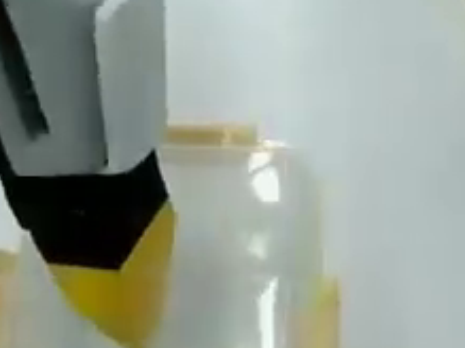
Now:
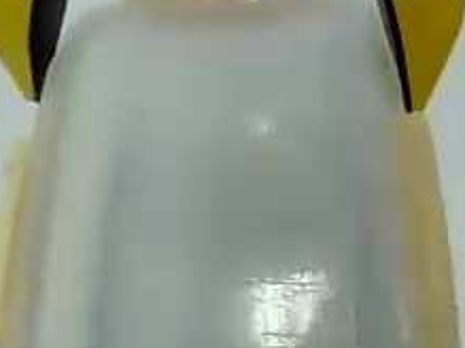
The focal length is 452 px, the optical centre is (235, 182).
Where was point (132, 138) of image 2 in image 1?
hidden
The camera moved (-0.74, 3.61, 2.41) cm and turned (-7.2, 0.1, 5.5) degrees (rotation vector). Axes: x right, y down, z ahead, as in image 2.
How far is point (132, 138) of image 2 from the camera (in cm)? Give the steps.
Same point in image 1: hidden, so can't triangulate
Depth ≈ 19.1 cm
